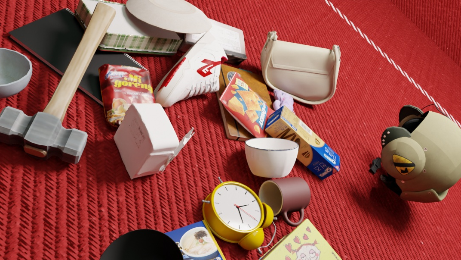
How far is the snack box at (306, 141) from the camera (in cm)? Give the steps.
Opposite edges: (271, 114), (334, 172)
Actual span ~ 20.6 cm
Span in the image = sqrt((334 - 271)**2 + (172 - 114)**2) = 86 px
Focal length ~ 390 px
Distance from the camera = focal length * actual span / span in the image = 390 * 20.6 / 86 = 93.4 cm
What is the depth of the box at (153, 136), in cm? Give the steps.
Opposite edges: (166, 114), (126, 169)
Actual span ~ 12.1 cm
Span in the image = sqrt((166 - 126)**2 + (169 - 114)**2) = 68 px
Distance from the camera = focal length * actual span / span in the image = 390 * 12.1 / 68 = 69.4 cm
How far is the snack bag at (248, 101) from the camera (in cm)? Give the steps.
Opposite edges: (237, 71), (237, 139)
Actual span ~ 15.9 cm
Span in the image = 139 - 71 = 68 px
Distance from the camera = focal length * actual span / span in the image = 390 * 15.9 / 68 = 91.2 cm
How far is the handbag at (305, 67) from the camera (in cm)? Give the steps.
Opposite edges: (260, 59), (338, 76)
Actual span ~ 22.0 cm
Span in the image = sqrt((338 - 260)**2 + (76 - 59)**2) = 80 px
Distance from the camera = focal length * actual span / span in the image = 390 * 22.0 / 80 = 107.2 cm
